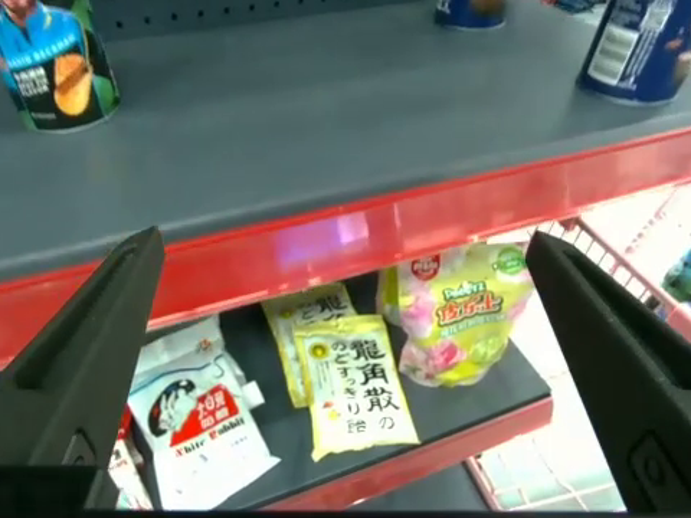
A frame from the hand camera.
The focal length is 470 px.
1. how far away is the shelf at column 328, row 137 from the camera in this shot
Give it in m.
0.297 meters.
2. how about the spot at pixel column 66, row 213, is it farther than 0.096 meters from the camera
Yes.
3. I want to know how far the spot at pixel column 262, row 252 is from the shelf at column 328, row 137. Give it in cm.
9.8 centimeters.
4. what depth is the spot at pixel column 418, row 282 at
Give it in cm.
56.0 centimeters.
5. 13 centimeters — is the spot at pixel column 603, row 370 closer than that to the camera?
Yes.
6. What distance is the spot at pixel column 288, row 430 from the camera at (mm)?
586 millimeters.
